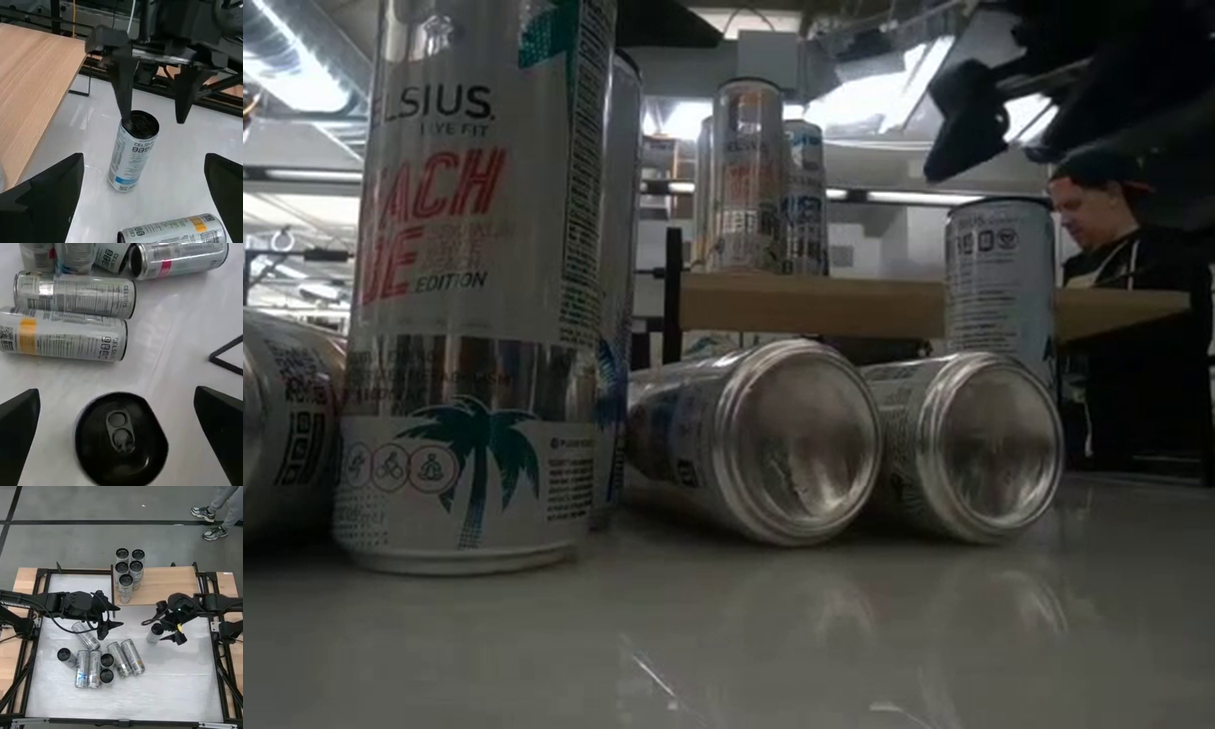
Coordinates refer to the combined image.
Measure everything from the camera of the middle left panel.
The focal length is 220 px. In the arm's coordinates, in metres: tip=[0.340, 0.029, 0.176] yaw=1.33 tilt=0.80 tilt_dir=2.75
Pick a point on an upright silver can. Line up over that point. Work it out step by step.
Upright silver can: pixel (120, 439)
Where the gripper would land: (108, 409)
Gap right in the picture ≈ 0.007 m
Gap up in the picture ≈ -0.015 m
Picture right, in the arm's axes = (cos(yaw), sin(yaw)) = (cos(1.33), sin(1.33)) = (0.238, 0.971)
Picture up, in the arm's axes = (-sin(yaw), cos(yaw)) = (-0.971, 0.238)
Move = gap right * picture right + gap up * picture up = 0.007 * (0.238, 0.971) + (-0.015) * (-0.971, 0.238) = (0.016, 0.003) m
New position = tip + move = (0.340, 0.029) + (0.016, 0.003) = (0.356, 0.032) m
Distance to move = sqrt(0.016^2 + 0.003^2) = 0.016 m
Lined up already (within 0.02 m)? 0.016 < 0.02, so yes
